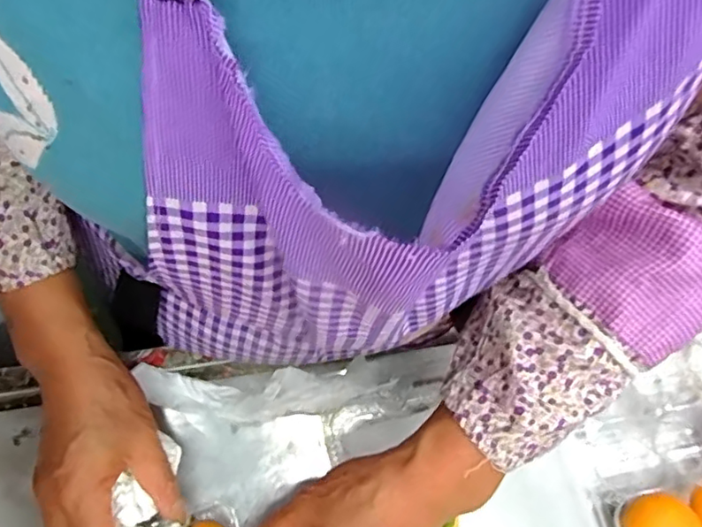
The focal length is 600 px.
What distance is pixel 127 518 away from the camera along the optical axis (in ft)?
1.08

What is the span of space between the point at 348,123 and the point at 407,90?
0.066 feet

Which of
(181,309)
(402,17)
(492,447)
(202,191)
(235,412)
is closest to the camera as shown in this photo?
(402,17)

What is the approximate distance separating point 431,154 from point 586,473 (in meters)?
0.35

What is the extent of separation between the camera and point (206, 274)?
0.969 feet

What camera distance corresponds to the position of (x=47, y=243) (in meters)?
0.33

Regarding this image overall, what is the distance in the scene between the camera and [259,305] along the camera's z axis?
316mm

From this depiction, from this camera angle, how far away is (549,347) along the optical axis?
0.31 meters

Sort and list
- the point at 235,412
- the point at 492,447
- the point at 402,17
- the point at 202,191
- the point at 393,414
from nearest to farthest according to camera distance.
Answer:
the point at 402,17
the point at 202,191
the point at 492,447
the point at 235,412
the point at 393,414

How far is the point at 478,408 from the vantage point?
0.32 meters

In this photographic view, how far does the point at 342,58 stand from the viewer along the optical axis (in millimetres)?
181

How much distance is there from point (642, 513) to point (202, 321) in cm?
33.8

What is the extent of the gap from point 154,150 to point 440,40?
0.09 m

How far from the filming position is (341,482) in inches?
12.86

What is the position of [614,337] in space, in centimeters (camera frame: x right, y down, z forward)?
(12.6, 3.7, 30.8)

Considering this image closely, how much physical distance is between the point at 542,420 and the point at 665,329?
7.4cm

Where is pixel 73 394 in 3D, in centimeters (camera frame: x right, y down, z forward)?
(-15.8, 7.4, 31.8)

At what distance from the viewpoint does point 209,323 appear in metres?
0.37

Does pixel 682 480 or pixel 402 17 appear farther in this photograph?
pixel 682 480

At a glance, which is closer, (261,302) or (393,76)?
(393,76)

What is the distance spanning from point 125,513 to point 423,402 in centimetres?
23.4

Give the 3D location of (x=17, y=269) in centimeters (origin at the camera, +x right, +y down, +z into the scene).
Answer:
(-18.7, 0.3, 31.5)

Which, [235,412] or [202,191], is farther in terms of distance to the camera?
[235,412]
